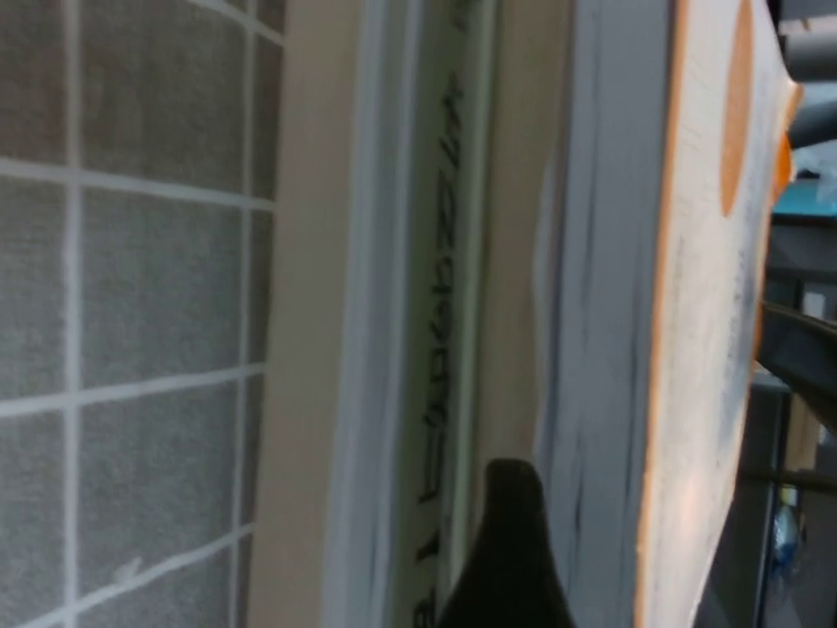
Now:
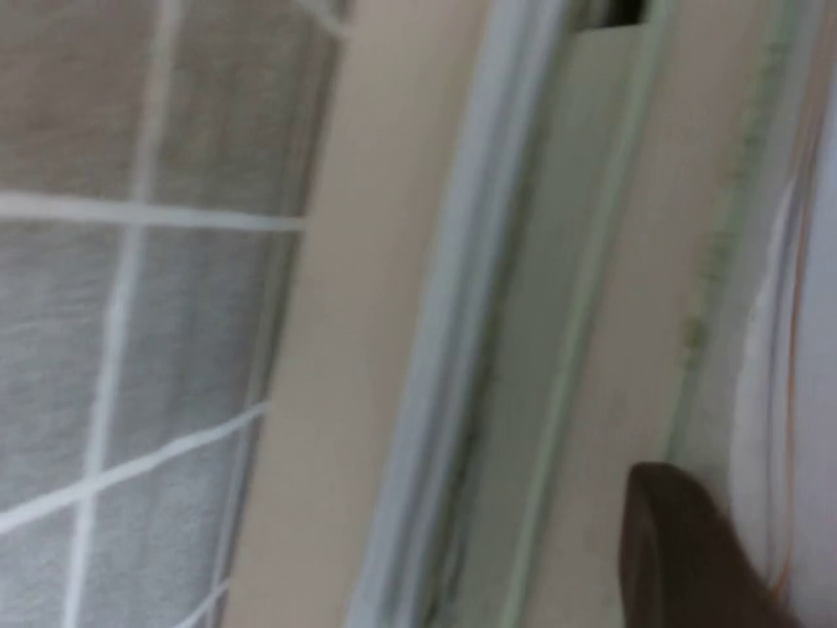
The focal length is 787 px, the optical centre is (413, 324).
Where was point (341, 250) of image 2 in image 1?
[299, 221]
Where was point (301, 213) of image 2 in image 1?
[270, 196]
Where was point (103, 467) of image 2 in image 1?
[83, 386]
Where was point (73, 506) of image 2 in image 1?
[59, 414]
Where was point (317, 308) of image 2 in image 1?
[286, 273]
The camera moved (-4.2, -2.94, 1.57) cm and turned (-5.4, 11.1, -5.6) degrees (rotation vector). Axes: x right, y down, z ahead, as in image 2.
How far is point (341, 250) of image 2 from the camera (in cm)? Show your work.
In image 1: (299, 221)
Lens distortion: small
With the camera's turn undone = (299, 221) rotated by (5.4, -11.1, 5.6) degrees = (149, 118)
Disparity in x = 149 − 341 = -192 px
Pixels from centre = 149 − 413 = -264 px
Depth = (focal length × move right − pixels from centre × move ahead) ÷ disparity = (787 × (-4.2) − (-264) × 1.57) ÷ (-192) = (-3305.4 − (-414.48)) ÷ (-192) = -2890.92 ÷ (-192) = 15.1 cm
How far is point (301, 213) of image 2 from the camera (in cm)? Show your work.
In image 1: (270, 196)
Lens distortion: small
With the camera's turn undone = (270, 196) rotated by (5.4, -11.1, 5.6) degrees = (118, 87)
Disparity in x = 118 − 301 = -183 px
Pixels from centre = 118 − 413 = -295 px
Depth = (focal length × move right − pixels from centre × move ahead) ÷ disparity = (787 × (-4.2) − (-295) × 1.57) ÷ (-183) = (-3305.4 − (-463.15)) ÷ (-183) = -2842.25 ÷ (-183) = 15.5 cm
